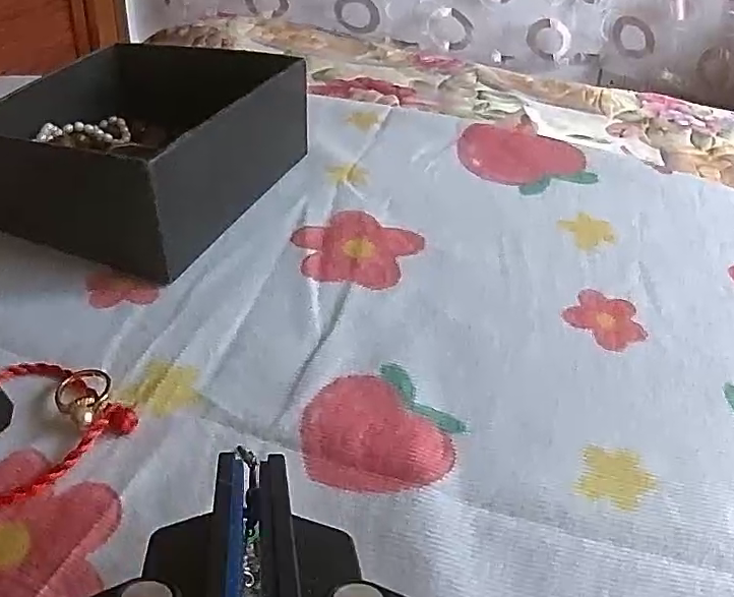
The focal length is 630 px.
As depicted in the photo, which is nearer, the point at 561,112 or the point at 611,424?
the point at 611,424

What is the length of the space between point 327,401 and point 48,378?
0.098 metres

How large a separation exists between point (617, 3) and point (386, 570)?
2.067 meters

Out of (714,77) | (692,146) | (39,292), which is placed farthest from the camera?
(714,77)

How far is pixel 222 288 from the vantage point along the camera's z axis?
0.241 metres

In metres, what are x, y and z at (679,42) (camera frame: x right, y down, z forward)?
(1.057, -0.824, 1.751)

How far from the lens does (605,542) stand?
163mm

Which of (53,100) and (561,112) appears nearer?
(53,100)

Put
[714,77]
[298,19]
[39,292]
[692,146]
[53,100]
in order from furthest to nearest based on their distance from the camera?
1. [298,19]
2. [714,77]
3. [692,146]
4. [53,100]
5. [39,292]

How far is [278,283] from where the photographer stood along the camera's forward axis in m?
0.246

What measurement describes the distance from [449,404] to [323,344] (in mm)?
50

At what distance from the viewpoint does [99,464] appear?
0.172m

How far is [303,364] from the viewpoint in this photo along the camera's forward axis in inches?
8.35

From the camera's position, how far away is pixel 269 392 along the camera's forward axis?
20.0cm

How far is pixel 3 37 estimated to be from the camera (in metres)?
1.013

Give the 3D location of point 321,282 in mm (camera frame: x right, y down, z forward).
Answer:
(-18, -6, 248)

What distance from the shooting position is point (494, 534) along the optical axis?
16.4 cm

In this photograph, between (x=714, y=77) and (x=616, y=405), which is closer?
(x=616, y=405)

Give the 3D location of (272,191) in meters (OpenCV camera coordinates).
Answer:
(-0.045, -0.052, 0.302)

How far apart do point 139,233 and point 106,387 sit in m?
0.065

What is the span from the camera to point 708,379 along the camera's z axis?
0.216 meters

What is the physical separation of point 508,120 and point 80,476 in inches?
36.61

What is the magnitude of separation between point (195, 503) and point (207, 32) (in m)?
1.350
